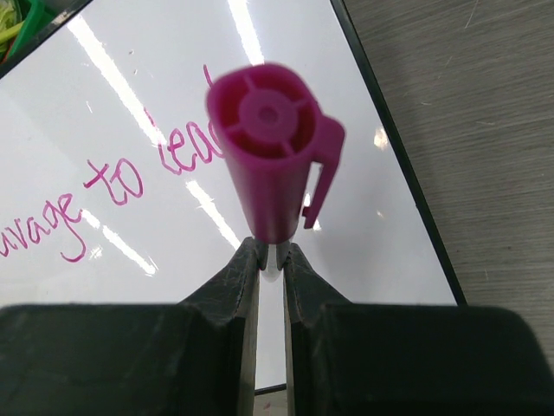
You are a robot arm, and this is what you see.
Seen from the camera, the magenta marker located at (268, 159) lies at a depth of 0.057 m.
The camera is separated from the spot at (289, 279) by 0.098 m.
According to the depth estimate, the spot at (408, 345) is 0.032 m from the camera.
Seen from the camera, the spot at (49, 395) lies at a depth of 0.029 m.
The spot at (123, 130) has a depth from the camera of 0.209 m.
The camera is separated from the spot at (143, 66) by 0.190 m.
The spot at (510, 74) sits 0.254 m from the camera.
